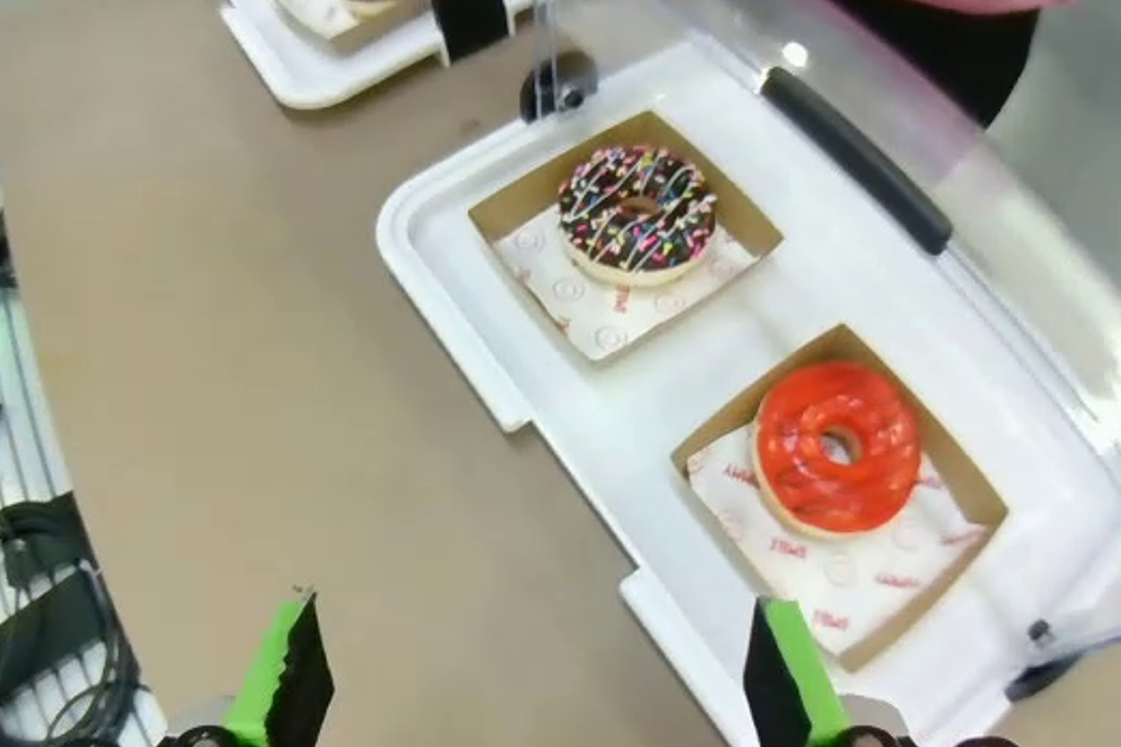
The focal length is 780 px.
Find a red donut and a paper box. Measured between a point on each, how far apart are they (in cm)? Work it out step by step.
Red donut: pixel (847, 406), depth ≈ 37.7 cm
Paper box: pixel (602, 316), depth ≈ 44.4 cm
Difference in the image plane ≈ 13.2 cm
Depth difference = 44.4 - 37.7 = 6.7 cm
Total distance = sqrt(difference in the image plane^2 + depth difference^2) = sqrt(13.2^2 + 6.7^2) = 14.8 cm
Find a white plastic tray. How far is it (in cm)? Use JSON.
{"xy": [613, 419], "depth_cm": 42.5}
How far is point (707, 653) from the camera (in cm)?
35.9
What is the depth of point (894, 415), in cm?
37.4
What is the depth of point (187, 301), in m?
0.49
